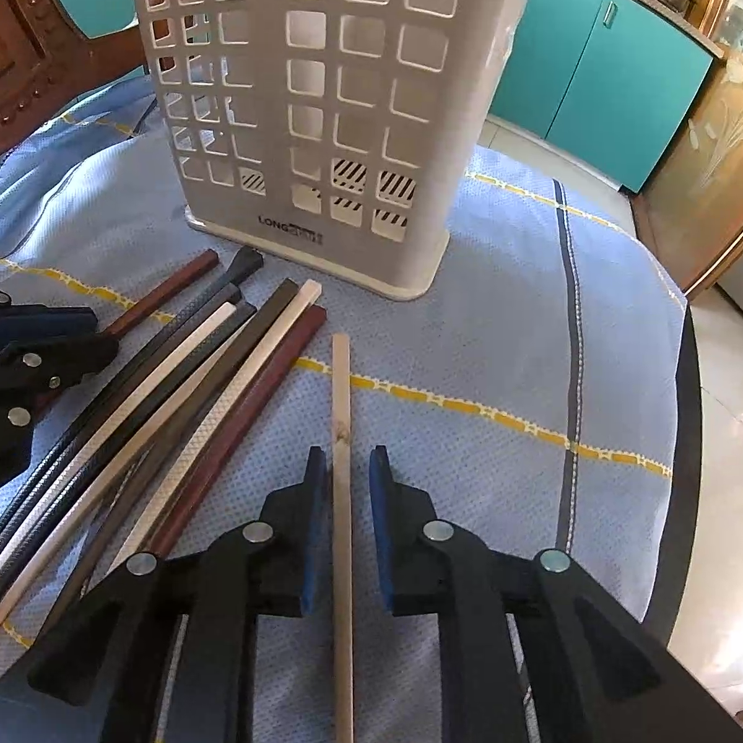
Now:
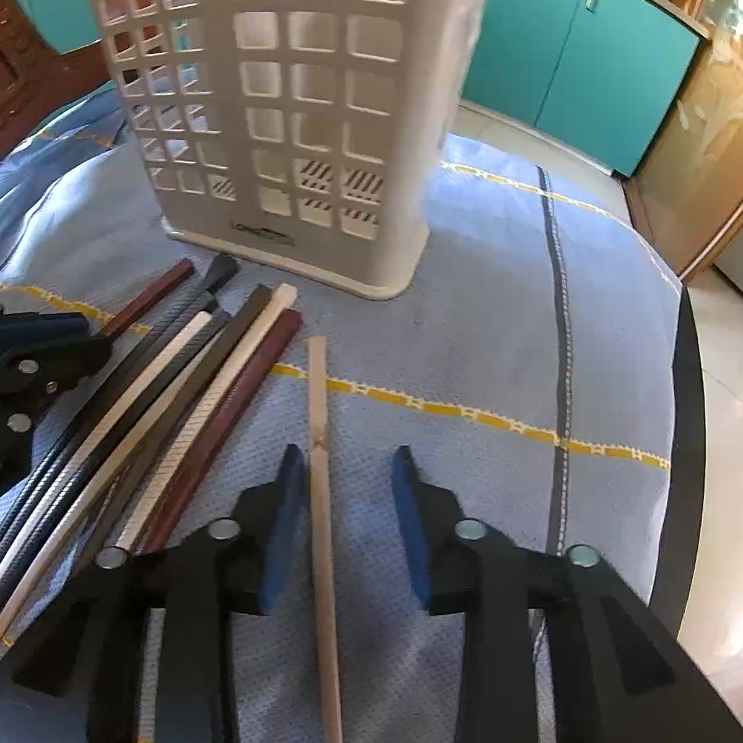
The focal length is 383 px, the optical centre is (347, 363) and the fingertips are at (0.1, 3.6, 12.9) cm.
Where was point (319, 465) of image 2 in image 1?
[341, 459]
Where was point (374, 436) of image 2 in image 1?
[395, 432]
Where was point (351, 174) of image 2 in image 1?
[385, 177]
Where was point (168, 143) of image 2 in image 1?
[200, 133]
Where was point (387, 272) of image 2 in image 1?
[411, 274]
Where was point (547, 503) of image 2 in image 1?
[557, 504]
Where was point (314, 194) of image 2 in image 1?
[345, 193]
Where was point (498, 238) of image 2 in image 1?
[514, 246]
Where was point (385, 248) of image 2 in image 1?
[411, 251]
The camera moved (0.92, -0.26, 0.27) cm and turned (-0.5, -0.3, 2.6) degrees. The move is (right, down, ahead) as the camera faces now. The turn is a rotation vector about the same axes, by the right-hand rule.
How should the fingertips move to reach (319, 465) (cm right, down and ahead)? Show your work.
In image 1: (341, 459)
Lens distortion: small
With the camera's turn undone = (341, 459) rotated by (0.5, 0.3, -2.6) degrees = (347, 456)
Shift in x = 347 - 319 = 28 px
Pixels from centre = 347 - 347 = 0 px
Depth = (focal length × move right - pixels from centre × move ahead) / shift = (383 × 0.92 - 0 × 0.27) / 28 = (352.36 - 0) / 28 = 352.36 / 28 = 12.6 cm
Right of the camera = (x - centre x) × depth / focal length = (319 - 347) × 12.6 / 383 = -0.9 cm
Down from the camera = (y - centre y) × depth / focal length = (465 - 363) × 12.6 / 383 = 3.4 cm
From the fingertips = (right, down, depth) - fingertips = (-0.9, 3.4, 12.6) - (0.1, 3.6, 12.9) = (-1.0, -0.2, -0.3) cm
If I closed now, would that point be between the fingertips? yes
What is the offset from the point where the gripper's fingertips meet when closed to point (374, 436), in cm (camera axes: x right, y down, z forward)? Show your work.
In image 1: (395, 432)
Lens distortion: small
With the camera's turn undone = (395, 432) rotated by (0.5, 0.3, -2.6) degrees = (400, 426)
Shift in x = 400 - 374 = 26 px
Pixels from centre = 400 - 347 = 53 px
Depth = (focal length × move right - pixels from centre × move ahead) / shift = (383 × 0.92 - 53 × 0.27) / 26 = (352.36 - 14.31) / 26 = 338.05 / 26 = 13.0 cm
Right of the camera = (x - centre x) × depth / focal length = (374 - 347) × 13.0 / 383 = 0.9 cm
Down from the camera = (y - centre y) × depth / focal length = (436 - 363) × 13.0 / 383 = 2.5 cm
From the fingertips = (right, down, depth) - fingertips = (0.9, 2.5, 13.0) - (0.1, 3.6, 12.9) = (0.8, -1.1, 0.1) cm
If I closed now, would that point be between the fingertips? maybe
